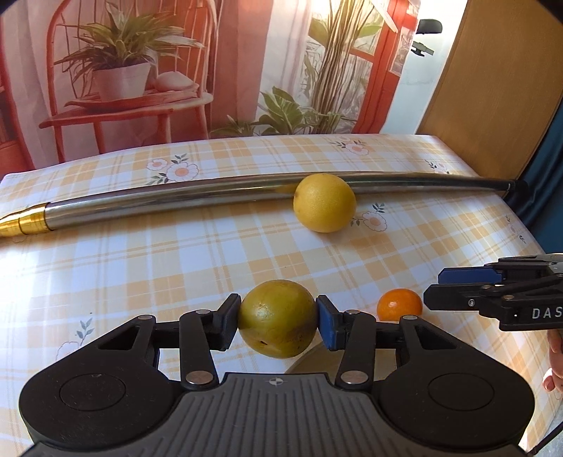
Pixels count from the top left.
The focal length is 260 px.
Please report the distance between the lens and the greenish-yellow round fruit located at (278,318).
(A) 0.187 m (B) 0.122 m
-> B
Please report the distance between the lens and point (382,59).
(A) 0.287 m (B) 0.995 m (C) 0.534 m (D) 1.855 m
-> C
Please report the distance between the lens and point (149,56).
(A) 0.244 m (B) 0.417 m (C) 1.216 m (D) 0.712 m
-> B
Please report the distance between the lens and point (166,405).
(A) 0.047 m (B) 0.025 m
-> A
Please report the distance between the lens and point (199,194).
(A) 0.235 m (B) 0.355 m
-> A
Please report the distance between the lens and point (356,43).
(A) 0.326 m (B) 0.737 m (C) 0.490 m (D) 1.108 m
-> C
